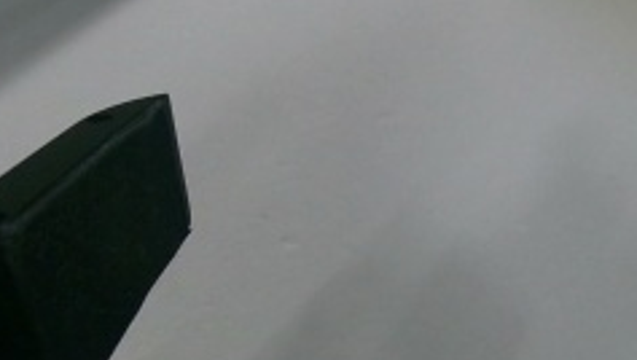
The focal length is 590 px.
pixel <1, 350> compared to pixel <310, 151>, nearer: pixel <1, 350>
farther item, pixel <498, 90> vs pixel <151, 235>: pixel <498, 90>
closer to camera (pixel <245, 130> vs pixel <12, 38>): pixel <245, 130>
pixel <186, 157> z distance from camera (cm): 16.7
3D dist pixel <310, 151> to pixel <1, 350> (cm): 9.7
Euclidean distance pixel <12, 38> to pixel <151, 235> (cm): 13.7
